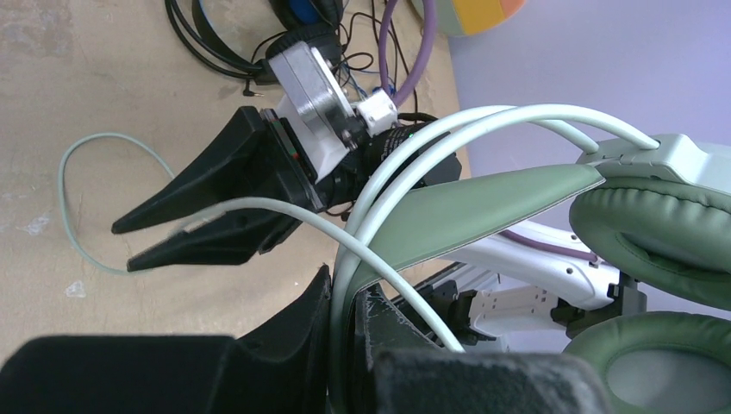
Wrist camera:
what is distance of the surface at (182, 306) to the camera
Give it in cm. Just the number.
42.5
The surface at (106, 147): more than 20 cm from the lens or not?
Yes
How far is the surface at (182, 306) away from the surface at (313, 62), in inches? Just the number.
13.9
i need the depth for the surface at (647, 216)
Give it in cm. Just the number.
14.9
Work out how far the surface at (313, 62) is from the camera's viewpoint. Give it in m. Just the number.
0.195
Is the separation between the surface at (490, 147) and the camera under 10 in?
No
